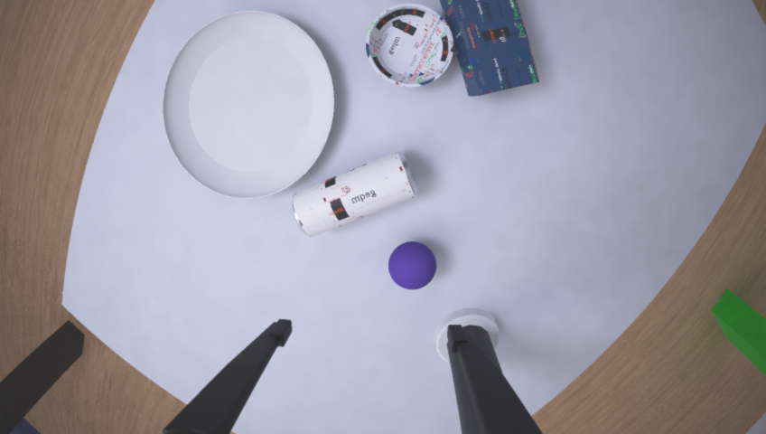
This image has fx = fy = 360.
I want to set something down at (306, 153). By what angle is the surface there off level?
31 deg

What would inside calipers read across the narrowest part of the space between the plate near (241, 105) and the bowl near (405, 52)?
4.4 centimetres

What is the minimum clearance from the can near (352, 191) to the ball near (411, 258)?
4.9 centimetres

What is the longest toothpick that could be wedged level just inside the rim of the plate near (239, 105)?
21.7 centimetres

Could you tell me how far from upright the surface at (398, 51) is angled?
90 deg

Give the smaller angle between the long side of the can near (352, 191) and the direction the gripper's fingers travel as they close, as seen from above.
23 deg

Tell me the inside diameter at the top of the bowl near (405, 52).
8.4 centimetres

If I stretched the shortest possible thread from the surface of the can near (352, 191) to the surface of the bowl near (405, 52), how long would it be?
6.8 centimetres

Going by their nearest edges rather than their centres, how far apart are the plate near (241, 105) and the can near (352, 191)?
1.1 centimetres

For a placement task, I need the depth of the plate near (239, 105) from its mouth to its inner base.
2.0 centimetres

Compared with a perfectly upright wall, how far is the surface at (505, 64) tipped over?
90 deg

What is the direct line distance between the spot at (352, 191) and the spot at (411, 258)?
9.8 centimetres

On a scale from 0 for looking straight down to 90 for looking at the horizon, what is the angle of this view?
19 deg

